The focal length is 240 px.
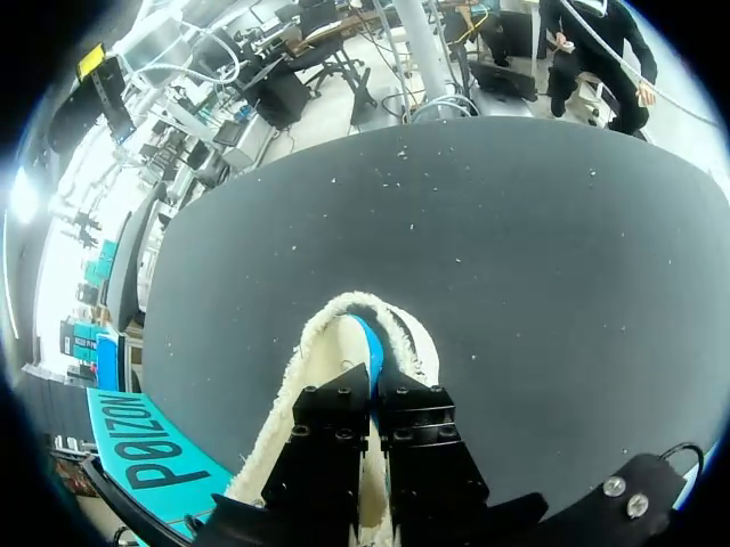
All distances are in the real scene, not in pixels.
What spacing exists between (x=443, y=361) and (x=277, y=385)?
0.433 feet

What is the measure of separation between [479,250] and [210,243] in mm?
319

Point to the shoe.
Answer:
(302, 354)

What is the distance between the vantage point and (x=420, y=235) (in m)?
0.165

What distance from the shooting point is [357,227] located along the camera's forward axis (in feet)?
0.606

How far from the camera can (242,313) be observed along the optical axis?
0.682ft

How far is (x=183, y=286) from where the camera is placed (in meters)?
0.276

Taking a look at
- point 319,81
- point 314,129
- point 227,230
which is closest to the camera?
point 227,230

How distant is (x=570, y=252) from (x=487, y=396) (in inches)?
4.32

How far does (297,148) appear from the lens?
146.9 cm

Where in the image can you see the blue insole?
[372, 339]

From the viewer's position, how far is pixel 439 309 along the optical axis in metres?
0.147

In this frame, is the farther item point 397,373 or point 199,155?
point 199,155

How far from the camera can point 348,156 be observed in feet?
0.700

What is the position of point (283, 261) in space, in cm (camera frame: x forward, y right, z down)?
(20.4, -8.3, -1.9)

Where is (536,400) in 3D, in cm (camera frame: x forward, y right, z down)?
(10.9, 9.8, 7.2)

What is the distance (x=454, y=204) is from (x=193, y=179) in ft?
10.631

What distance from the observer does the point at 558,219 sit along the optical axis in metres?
0.130

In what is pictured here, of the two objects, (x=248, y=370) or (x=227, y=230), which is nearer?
(x=248, y=370)
